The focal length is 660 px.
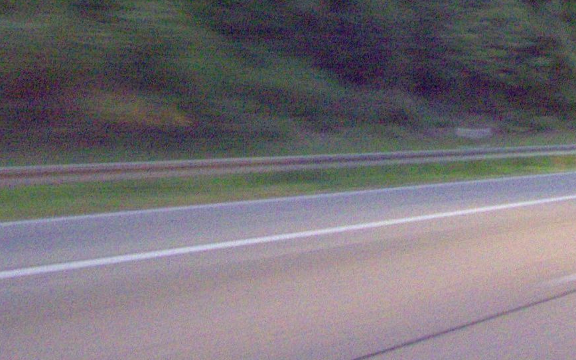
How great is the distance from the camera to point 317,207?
11.8 m

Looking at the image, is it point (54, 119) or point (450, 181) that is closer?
point (450, 181)

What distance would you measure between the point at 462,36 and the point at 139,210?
26.4 meters

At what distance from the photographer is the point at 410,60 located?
30.4m

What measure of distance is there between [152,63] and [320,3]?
11511 mm

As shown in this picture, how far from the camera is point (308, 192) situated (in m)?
14.2

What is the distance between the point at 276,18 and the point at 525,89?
16.1 metres

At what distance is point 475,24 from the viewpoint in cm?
3443

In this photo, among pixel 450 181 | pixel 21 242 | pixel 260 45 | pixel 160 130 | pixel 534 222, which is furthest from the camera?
pixel 260 45

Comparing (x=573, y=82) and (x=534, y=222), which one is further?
(x=573, y=82)

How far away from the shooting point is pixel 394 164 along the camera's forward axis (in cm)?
1679

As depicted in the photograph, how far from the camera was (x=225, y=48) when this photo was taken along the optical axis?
29980 millimetres

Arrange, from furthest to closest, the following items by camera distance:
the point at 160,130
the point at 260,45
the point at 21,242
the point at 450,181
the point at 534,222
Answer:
1. the point at 260,45
2. the point at 160,130
3. the point at 450,181
4. the point at 534,222
5. the point at 21,242

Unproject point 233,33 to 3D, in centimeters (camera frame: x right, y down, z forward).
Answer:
(-251, -656, 3058)

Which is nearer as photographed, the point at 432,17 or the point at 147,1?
the point at 147,1

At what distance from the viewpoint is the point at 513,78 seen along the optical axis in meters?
37.9

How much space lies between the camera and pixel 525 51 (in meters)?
39.1

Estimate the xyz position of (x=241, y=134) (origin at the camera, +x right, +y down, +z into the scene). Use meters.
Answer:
(-1.43, -1.39, 21.28)

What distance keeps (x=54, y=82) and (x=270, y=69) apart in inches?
334

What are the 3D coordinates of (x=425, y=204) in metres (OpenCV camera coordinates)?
(2.55, 0.44, 12.02)

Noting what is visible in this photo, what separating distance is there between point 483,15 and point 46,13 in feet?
77.1

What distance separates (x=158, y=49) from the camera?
21729 mm

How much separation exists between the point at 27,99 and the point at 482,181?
15.8 m
